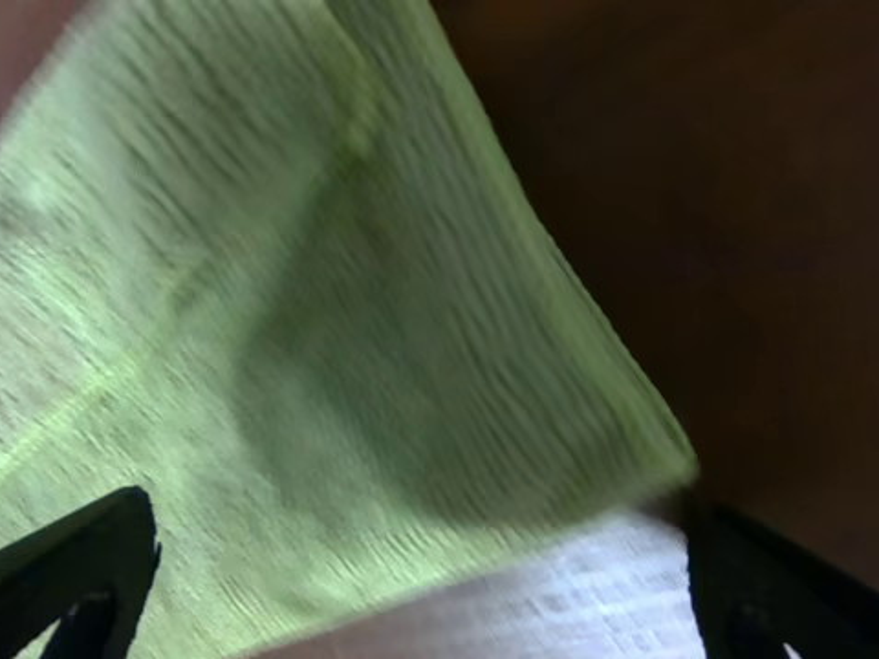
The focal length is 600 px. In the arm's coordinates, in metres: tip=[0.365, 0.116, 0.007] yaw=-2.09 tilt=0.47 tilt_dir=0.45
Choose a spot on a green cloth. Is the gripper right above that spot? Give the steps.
Green cloth: pixel (229, 301)
Spot straight below the gripper: (455, 502)
Offset right in the picture ≈ -0.049 m
Offset up in the picture ≈ 0.035 m
Picture right, in the arm's axes = (cos(yaw), sin(yaw)) = (cos(-2.09), sin(-2.09)) = (-0.496, -0.868)
Picture up, in the arm's axes = (-sin(yaw), cos(yaw)) = (0.868, -0.496)
Move = offset right × picture right + offset up × picture up = -0.049 × (-0.496, -0.868) + 0.035 × (0.868, -0.496) = (0.055, 0.025) m
Goal = tip + move = (0.365, 0.116) + (0.055, 0.025) = (0.420, 0.141) m
Length of the move = √(0.055² + 0.025²) = 0.060 m
Lined up (within 0.02 m)? 0.060 ≥ 0.02, so no
